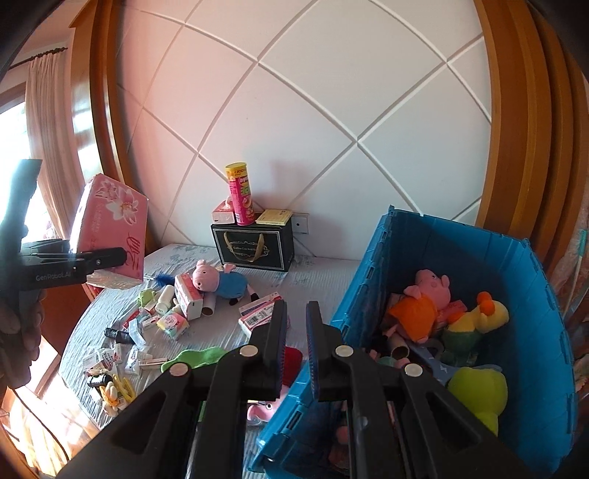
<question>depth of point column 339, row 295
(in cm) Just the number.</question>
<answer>71.0</answer>
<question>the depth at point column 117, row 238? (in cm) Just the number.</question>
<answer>18.8</answer>
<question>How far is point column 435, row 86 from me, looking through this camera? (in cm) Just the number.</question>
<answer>44.3</answer>
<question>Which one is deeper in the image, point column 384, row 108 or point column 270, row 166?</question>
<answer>point column 270, row 166</answer>
